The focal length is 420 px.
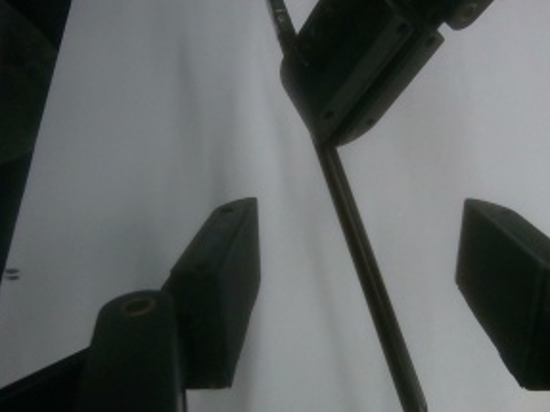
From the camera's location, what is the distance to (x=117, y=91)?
0.450 feet

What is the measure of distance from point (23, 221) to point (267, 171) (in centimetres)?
7.7

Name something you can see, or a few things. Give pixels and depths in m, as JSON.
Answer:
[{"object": "thin dark rod", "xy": [366, 278], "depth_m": 0.107}]

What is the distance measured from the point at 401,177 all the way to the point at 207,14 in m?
0.11

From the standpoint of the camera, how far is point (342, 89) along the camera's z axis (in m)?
0.10

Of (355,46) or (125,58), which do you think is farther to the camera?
(125,58)

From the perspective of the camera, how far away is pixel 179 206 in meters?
0.14

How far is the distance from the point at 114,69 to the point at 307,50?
0.07 metres

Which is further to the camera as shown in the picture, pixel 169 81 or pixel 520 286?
pixel 169 81

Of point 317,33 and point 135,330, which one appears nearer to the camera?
point 135,330

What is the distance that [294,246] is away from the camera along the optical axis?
156 millimetres

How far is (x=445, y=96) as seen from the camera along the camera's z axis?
235 mm

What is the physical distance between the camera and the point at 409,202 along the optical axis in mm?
195

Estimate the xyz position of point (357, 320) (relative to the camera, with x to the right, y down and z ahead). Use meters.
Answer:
(0.033, 0.045, 0.162)

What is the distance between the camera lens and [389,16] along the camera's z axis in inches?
3.46

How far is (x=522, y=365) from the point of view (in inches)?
2.84

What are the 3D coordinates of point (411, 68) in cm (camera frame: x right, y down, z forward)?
(3.5, -3.5, 10.3)

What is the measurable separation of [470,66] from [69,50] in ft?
0.76
